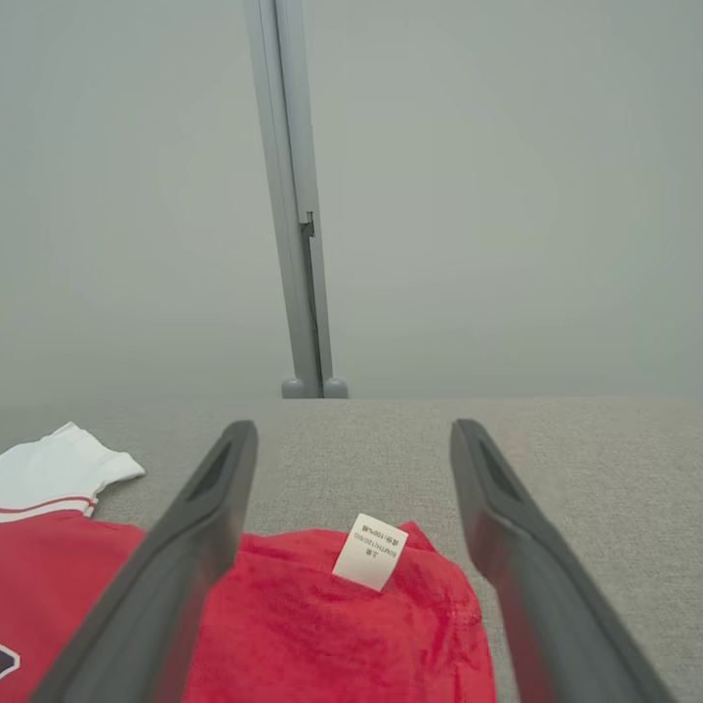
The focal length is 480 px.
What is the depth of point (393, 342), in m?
0.754
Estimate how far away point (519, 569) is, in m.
0.072
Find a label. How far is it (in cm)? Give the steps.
Location: (371, 552)
Endpoints: (357, 583), (383, 523)
Size in pixels = √((383 - 357)² + (583 - 523)²) = 65 px
Actual size ≈ 3.0 cm
Distance = focal length · actual size / size in pixels = 480 · 3.0 / 65 = 22.2 cm
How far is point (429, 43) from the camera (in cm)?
58.3
